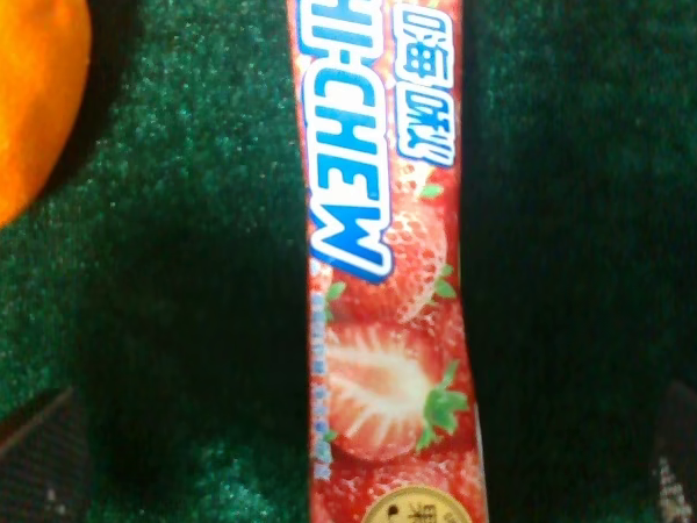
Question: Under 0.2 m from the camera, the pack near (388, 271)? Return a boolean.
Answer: True

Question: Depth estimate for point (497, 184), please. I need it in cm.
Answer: 13.3 cm

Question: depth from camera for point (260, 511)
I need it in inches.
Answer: 5.3 in

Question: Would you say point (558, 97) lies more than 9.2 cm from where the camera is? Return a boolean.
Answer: True

